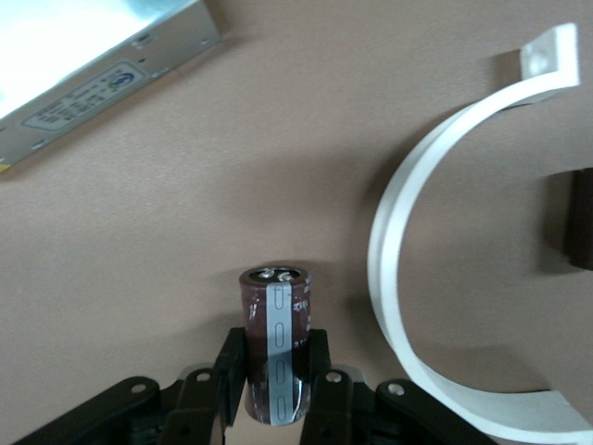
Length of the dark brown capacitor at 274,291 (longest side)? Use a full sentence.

The actual length of the dark brown capacitor at 274,291 is close to 6.5 cm.

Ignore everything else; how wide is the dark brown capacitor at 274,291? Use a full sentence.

Side to side, the width of the dark brown capacitor at 274,291 is about 2.5 cm.

